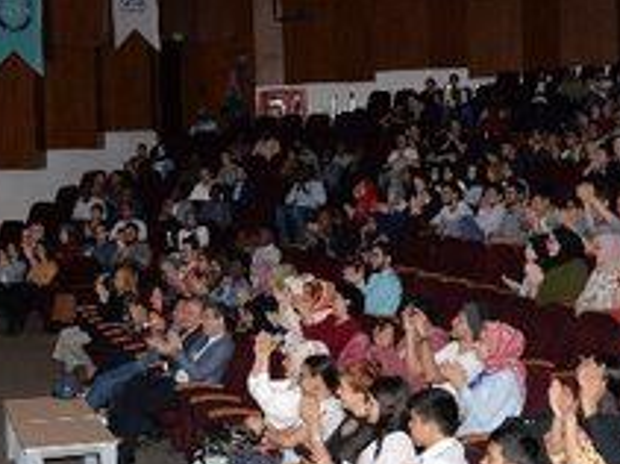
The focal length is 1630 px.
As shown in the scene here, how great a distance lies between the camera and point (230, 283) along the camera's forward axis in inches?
398

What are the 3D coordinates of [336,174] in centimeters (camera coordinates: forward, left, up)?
(1376, -22, 48)

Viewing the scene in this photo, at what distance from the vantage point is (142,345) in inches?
368

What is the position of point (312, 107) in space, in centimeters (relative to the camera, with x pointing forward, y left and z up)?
(1896, -3, 146)

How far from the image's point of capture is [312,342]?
7306mm

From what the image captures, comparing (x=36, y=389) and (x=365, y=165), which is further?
(x=365, y=165)

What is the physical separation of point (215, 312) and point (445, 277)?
2.22 m

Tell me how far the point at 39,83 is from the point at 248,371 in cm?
979

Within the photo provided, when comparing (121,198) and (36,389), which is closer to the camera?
(36,389)

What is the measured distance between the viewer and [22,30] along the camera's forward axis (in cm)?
1675

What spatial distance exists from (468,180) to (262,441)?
5770 millimetres

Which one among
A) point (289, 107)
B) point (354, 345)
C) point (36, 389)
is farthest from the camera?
point (289, 107)

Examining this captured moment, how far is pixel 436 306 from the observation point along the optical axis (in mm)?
8784

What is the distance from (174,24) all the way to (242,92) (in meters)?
1.12

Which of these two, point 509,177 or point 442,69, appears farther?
point 442,69

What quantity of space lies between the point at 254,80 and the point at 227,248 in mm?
7522

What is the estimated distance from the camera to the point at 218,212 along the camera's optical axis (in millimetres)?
13869

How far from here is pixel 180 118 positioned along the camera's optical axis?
1906cm

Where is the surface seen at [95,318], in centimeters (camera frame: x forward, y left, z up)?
(1074, 143, -58)

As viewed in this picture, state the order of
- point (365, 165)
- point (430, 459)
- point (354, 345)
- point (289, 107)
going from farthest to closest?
point (289, 107)
point (365, 165)
point (354, 345)
point (430, 459)

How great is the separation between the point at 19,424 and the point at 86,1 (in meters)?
10.4

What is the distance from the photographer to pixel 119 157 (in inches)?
708

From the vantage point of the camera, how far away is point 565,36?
1983 cm
